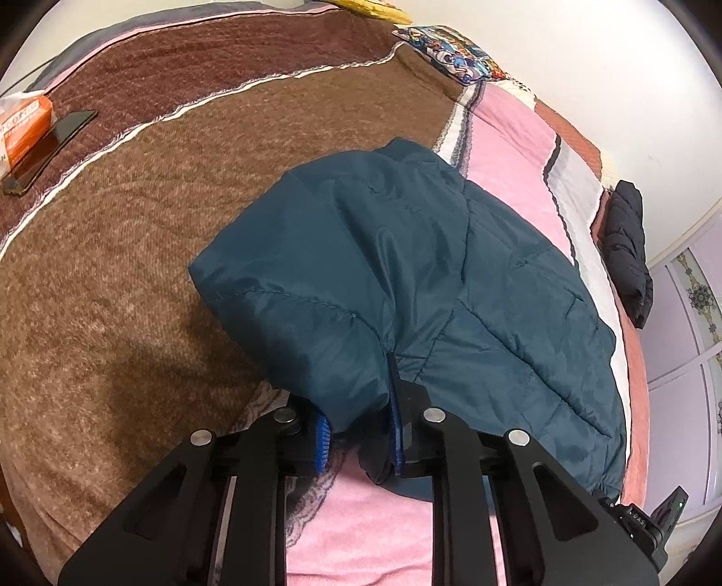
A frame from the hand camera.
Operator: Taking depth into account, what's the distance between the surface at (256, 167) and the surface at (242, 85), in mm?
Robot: 200 millimetres
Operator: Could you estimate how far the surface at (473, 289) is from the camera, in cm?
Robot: 16.0 centimetres
